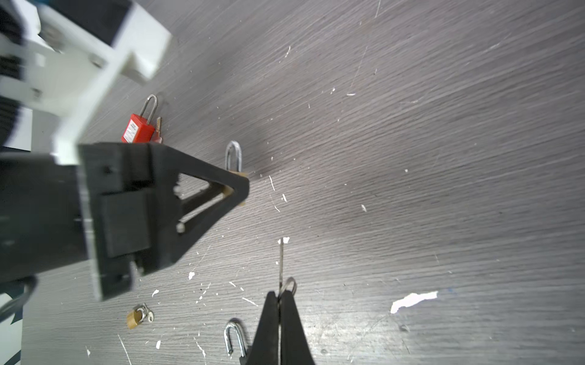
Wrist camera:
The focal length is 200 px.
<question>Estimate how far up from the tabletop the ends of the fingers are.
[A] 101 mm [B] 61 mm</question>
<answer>[A]</answer>
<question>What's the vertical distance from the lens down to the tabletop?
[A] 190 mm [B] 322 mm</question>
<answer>[A]</answer>
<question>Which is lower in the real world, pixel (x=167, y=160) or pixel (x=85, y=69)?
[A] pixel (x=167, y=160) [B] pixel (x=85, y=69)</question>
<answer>[A]</answer>
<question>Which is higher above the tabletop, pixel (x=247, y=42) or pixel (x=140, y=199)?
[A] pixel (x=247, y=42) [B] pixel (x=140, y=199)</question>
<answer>[B]</answer>
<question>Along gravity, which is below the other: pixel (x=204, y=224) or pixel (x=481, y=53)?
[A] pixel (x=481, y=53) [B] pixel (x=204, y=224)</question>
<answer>[A]</answer>
